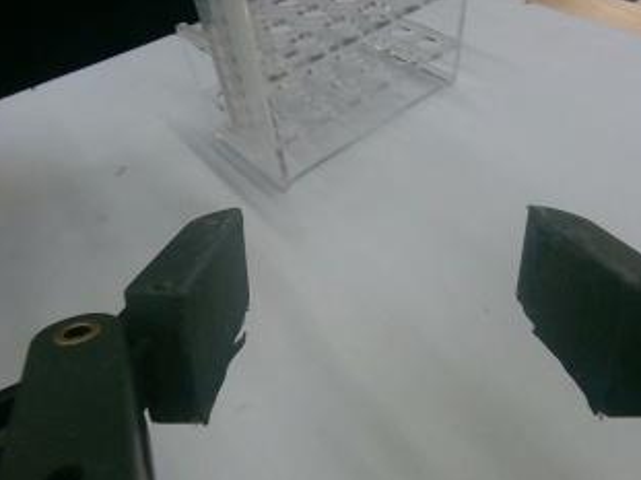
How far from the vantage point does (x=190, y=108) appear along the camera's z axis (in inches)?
13.03

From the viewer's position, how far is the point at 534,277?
0.299ft

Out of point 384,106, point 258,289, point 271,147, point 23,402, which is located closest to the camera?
point 23,402

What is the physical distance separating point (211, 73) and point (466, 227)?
16.6cm

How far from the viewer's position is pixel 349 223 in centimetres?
24.0

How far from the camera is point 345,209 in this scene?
0.810 ft

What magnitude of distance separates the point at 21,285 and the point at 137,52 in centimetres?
24.4

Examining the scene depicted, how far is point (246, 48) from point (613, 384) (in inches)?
7.93

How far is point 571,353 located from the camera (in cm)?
8.1

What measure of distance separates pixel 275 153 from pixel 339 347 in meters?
0.11

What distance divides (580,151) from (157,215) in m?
0.25

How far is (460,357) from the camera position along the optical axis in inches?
7.22

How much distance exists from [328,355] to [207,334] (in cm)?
12.0

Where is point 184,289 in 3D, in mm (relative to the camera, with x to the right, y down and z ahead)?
(-21, 8, 73)

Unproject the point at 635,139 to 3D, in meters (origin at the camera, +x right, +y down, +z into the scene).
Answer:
(0.189, -0.061, 0.255)

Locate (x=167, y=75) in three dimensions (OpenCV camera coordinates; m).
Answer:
(-0.120, -0.131, 0.365)

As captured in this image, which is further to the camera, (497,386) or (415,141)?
(415,141)

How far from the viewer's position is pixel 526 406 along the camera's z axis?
0.547ft

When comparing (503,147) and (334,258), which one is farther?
(503,147)

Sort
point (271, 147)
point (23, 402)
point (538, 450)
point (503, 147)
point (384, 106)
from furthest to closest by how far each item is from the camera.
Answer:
point (384, 106) → point (503, 147) → point (271, 147) → point (538, 450) → point (23, 402)

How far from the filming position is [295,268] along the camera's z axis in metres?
0.23

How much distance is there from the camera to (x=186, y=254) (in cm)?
8.3

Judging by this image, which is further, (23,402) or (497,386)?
(497,386)
